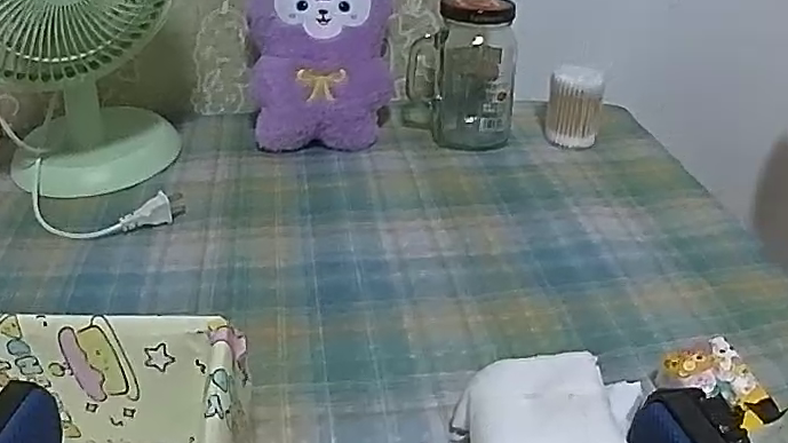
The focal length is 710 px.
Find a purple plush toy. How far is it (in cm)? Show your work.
Pixel: (319, 47)
Endpoints: (250, 38), (385, 36)
Span in pixels = sqrt((385 - 250)**2 + (38 - 36)**2) = 135 px
Physical span ~ 13.2 cm
Distance from the camera = focal length * physical span / span in pixels = 710 * 13.2 / 135 = 69.4 cm
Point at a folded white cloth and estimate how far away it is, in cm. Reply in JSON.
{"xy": [547, 419], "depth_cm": 32.7}
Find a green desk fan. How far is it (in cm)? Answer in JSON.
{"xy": [56, 7], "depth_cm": 49.2}
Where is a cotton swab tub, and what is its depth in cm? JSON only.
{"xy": [575, 107], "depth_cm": 67.9}
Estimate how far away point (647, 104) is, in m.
0.82
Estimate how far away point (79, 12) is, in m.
0.51
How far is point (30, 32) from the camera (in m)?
0.50
